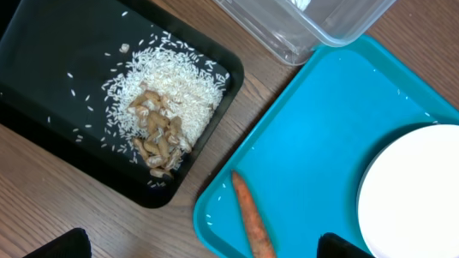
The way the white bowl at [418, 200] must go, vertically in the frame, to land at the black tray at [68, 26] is up.
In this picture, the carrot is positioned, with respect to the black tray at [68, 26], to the right.
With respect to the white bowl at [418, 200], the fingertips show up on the left side of the frame.
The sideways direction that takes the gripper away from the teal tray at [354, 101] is left.
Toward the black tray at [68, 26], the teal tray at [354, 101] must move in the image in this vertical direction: up.
